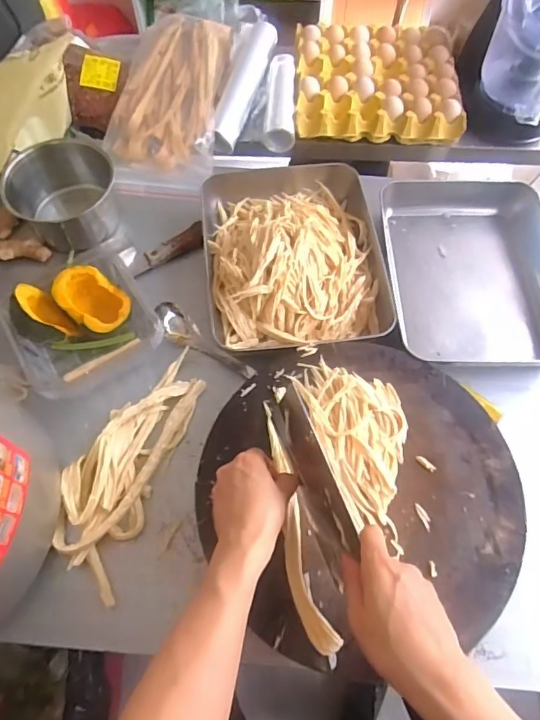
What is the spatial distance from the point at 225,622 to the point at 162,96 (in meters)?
0.811

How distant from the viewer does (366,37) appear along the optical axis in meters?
0.933

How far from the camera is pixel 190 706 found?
12.68 inches

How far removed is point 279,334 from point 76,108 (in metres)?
0.565

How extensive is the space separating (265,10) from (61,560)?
163.7cm

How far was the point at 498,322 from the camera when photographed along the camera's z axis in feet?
2.190

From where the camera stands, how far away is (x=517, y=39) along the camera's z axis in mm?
769

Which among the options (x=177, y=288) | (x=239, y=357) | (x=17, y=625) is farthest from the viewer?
(x=177, y=288)

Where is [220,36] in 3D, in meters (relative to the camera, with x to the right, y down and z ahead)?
(-0.095, -0.621, 0.936)

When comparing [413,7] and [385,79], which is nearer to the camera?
[385,79]

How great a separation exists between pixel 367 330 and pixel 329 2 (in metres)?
1.406

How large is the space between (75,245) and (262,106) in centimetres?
43.2

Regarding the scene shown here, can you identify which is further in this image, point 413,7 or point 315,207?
point 413,7

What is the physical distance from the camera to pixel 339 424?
21.33 inches

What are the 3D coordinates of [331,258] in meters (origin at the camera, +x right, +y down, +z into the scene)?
(0.083, -0.137, 0.658)

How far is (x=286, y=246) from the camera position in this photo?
2.069 feet

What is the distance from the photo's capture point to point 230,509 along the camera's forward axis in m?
0.446

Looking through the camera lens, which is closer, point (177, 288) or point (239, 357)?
point (239, 357)

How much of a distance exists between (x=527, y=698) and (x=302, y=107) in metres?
1.000

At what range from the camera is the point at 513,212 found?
72.7cm

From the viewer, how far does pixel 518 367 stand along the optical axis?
2.038 feet

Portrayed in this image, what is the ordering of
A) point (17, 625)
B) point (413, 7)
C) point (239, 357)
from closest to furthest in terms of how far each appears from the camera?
1. point (17, 625)
2. point (239, 357)
3. point (413, 7)

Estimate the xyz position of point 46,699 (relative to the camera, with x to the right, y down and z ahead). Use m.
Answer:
(-0.436, 0.662, 0.953)
